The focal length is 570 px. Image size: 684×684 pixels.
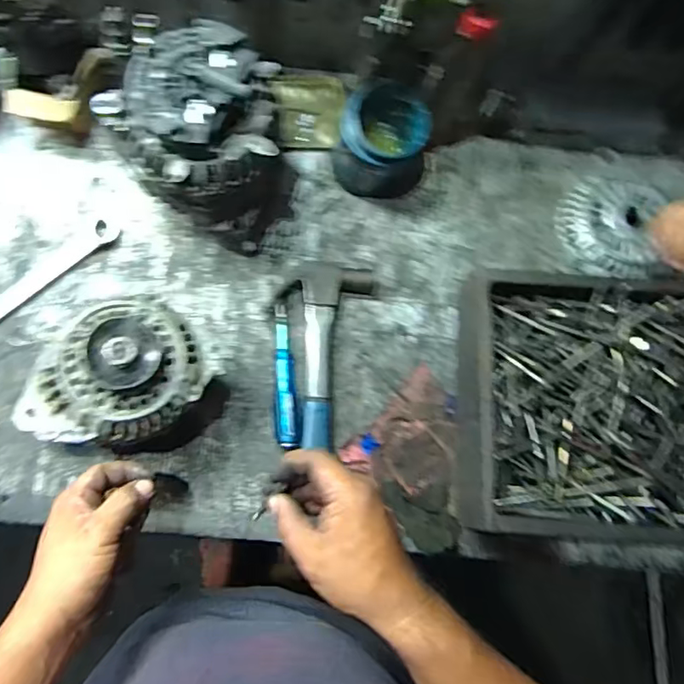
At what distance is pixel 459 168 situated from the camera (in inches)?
28.99

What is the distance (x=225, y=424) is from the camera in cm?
61.2

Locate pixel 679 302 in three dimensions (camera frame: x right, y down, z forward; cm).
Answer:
(34.9, -4.2, 63.8)

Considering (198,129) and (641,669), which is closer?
(198,129)

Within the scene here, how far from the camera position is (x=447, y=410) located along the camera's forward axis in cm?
65.2

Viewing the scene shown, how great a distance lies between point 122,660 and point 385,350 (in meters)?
0.412

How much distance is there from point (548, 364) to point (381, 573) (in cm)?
29.9

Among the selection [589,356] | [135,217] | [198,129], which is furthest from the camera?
[135,217]

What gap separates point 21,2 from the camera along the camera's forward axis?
2.023ft

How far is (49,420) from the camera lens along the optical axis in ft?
1.566

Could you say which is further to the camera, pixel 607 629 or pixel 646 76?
pixel 607 629

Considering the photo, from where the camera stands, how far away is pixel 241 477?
0.603m

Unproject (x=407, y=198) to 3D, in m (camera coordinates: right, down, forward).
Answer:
(0.079, -0.179, 0.718)

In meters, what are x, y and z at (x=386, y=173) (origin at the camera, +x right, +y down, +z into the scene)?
(0.049, -0.198, 0.670)

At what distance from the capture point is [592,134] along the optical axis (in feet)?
2.526

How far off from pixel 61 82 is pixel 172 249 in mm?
218

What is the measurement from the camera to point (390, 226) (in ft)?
2.307

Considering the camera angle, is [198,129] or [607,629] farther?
[607,629]

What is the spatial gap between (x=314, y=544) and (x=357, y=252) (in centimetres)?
37.6

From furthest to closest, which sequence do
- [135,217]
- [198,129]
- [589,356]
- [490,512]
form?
1. [135,217]
2. [589,356]
3. [490,512]
4. [198,129]

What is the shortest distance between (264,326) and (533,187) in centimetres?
37.7

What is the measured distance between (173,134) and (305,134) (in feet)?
0.839

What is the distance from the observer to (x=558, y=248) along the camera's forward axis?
719 millimetres
